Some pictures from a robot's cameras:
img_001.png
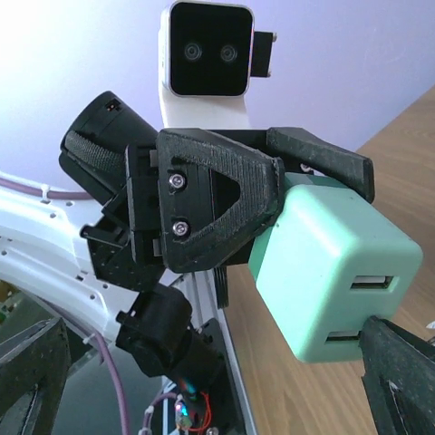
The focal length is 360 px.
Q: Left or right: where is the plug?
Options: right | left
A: right
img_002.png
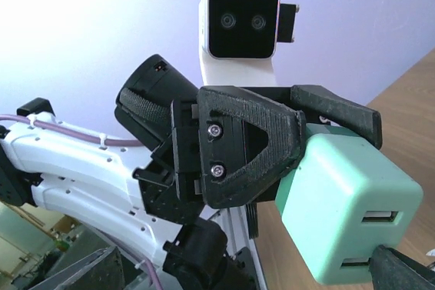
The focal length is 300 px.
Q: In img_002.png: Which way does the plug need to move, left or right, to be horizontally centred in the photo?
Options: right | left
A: left
